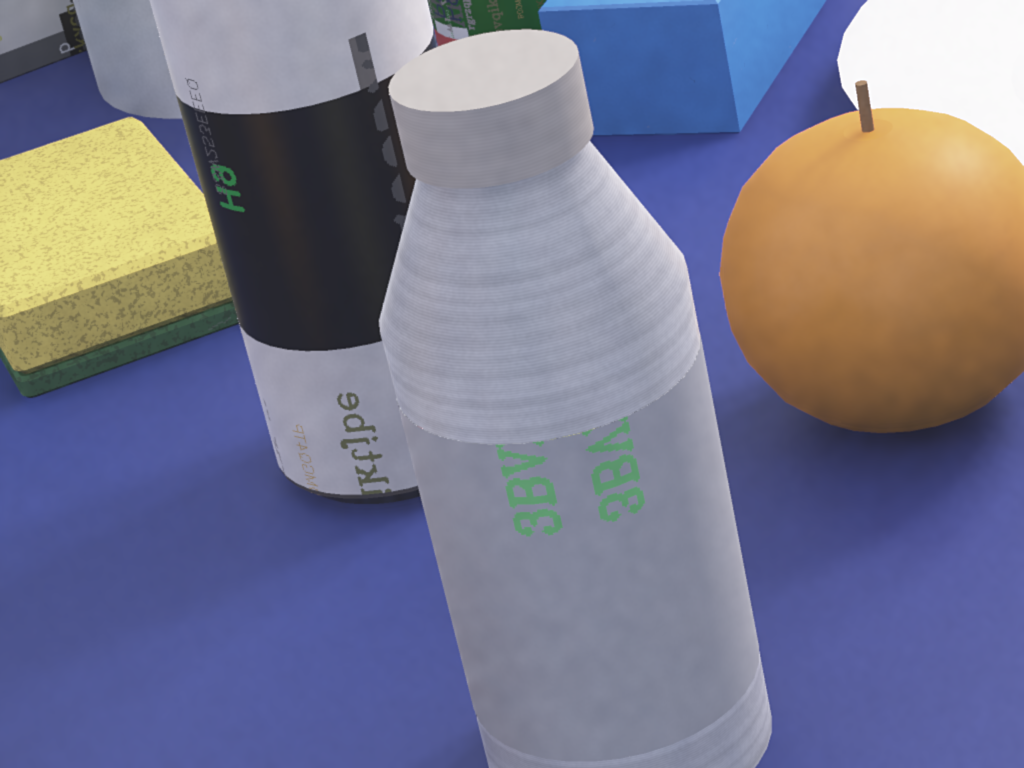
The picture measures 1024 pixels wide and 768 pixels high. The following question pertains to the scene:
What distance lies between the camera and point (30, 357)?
0.653 metres

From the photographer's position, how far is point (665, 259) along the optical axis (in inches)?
17.43

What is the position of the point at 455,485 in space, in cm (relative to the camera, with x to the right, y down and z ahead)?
(-0.9, 1.6, 44.7)

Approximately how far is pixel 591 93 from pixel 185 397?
0.144m

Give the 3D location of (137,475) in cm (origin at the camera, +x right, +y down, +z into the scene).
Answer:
(-8.2, 2.0, 61.5)

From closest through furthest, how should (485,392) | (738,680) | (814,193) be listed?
1. (485,392)
2. (738,680)
3. (814,193)

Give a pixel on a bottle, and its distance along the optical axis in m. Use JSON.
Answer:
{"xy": [563, 428], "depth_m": 0.435}

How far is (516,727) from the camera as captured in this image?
47.0cm

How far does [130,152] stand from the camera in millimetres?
713

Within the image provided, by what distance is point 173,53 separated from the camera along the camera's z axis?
1.783 feet

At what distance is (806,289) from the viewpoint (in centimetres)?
53.5

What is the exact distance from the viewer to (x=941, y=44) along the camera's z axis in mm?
706

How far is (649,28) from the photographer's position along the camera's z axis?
0.702m

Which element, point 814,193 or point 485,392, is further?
point 814,193

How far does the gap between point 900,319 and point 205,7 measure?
0.474 ft

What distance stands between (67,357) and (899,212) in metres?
0.220

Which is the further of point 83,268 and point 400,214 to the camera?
point 83,268
